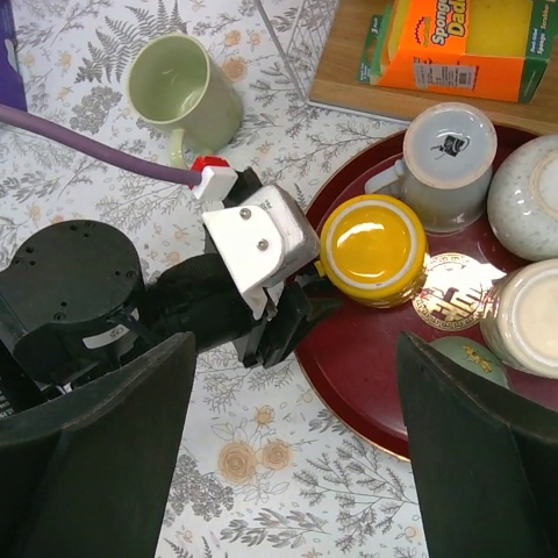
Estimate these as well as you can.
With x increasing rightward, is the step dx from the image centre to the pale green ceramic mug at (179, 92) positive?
No
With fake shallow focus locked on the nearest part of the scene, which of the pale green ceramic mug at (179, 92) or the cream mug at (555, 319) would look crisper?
The cream mug
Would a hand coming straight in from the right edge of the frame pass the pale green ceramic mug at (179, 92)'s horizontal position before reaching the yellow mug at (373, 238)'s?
No
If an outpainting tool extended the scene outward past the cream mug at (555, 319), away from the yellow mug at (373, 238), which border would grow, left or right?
Right
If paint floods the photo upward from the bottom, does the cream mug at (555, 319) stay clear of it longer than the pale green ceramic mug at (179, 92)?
No
